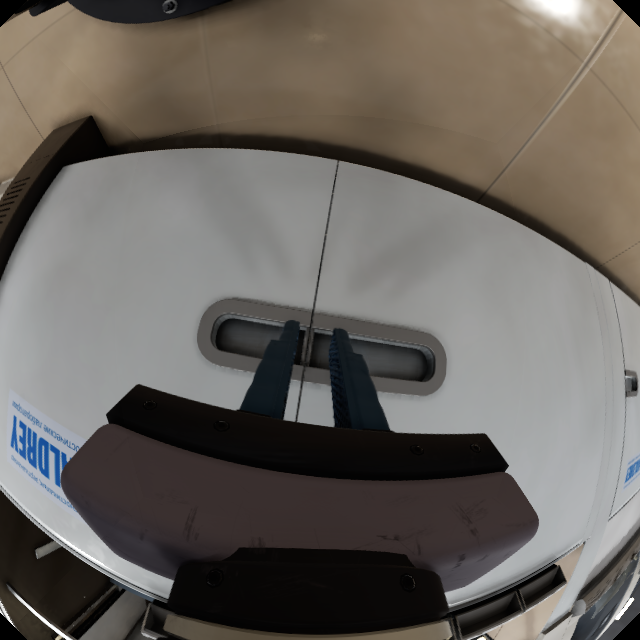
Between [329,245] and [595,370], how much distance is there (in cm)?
54.1

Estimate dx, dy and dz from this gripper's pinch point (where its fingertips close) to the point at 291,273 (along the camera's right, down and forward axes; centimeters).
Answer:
(-2.5, -6.3, 6.0)

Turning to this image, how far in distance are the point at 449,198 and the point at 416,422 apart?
32.2cm

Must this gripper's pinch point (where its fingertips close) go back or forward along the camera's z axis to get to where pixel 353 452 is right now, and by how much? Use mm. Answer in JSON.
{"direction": "back", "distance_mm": 141}

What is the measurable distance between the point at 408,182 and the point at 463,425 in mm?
333

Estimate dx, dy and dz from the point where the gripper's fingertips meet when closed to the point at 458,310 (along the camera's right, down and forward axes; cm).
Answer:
(16.8, -2.6, 7.2)

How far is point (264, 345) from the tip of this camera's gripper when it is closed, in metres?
0.075

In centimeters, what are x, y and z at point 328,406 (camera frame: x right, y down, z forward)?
(0.8, 8.0, 23.3)

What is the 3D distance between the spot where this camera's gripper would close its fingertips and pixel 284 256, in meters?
0.111

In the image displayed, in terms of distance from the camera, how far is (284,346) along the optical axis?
0.496ft

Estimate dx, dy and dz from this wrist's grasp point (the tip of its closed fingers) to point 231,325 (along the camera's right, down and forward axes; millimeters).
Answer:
(-88, -9, 55)

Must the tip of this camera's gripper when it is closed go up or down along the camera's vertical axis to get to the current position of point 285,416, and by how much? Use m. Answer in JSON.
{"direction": "down", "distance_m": 0.073}

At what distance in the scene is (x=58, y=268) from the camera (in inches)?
9.26

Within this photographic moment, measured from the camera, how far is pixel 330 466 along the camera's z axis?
6.0 centimetres

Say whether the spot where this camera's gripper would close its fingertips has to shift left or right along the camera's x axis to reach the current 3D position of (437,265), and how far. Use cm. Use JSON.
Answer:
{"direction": "right", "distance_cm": 14.9}

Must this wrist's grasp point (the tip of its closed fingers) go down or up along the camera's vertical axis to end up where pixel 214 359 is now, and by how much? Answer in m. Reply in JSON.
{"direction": "down", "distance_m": 0.023}

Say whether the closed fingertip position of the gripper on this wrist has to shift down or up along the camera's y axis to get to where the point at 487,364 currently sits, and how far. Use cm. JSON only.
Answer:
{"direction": "down", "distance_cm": 3.8}

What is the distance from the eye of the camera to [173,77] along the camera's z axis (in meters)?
0.277

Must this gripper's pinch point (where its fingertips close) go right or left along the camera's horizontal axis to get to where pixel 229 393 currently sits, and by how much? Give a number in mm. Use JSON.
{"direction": "left", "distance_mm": 80}

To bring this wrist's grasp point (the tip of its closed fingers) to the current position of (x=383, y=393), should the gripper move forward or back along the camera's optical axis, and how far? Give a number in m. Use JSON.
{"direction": "forward", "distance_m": 0.034}
